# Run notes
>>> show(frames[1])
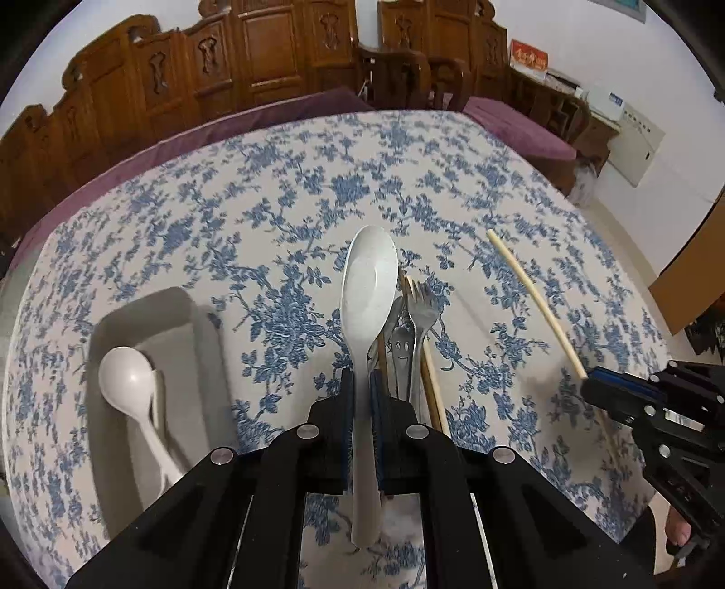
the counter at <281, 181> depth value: 0.34 m.
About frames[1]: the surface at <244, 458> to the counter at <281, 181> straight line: 0.35 m.
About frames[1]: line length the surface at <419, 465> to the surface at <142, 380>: 0.23 m.
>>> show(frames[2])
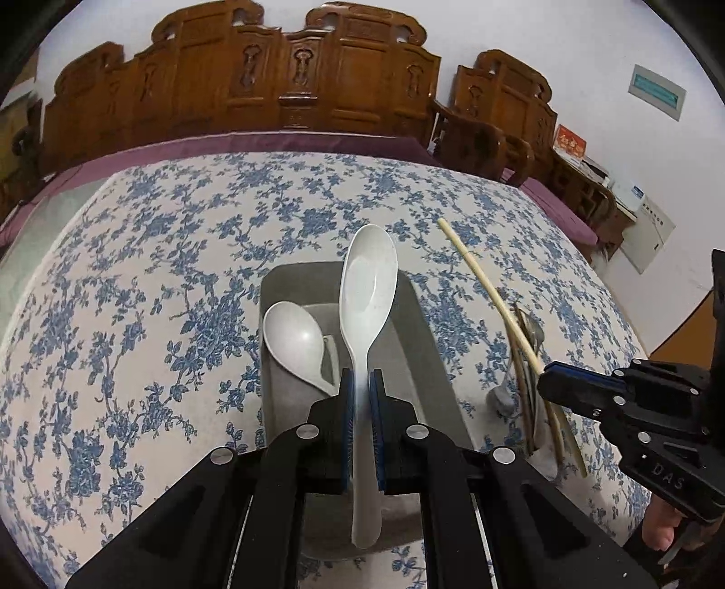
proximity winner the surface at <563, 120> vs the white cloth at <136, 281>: The white cloth at <136, 281>.
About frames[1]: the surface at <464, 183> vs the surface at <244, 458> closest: The surface at <244, 458>.
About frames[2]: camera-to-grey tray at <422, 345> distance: 0.21 m.
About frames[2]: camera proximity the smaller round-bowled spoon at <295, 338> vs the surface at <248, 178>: The smaller round-bowled spoon at <295, 338>.
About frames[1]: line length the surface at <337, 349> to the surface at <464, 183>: 0.29 m.
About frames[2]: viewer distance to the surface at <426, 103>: 0.98 m.
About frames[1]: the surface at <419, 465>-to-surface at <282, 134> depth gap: 0.35 m.
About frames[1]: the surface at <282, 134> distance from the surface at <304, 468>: 0.52 m.
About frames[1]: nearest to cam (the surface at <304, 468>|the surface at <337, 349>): The surface at <304, 468>.
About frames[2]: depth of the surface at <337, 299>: 0.26 m.
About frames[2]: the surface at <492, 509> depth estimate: 0.05 m.
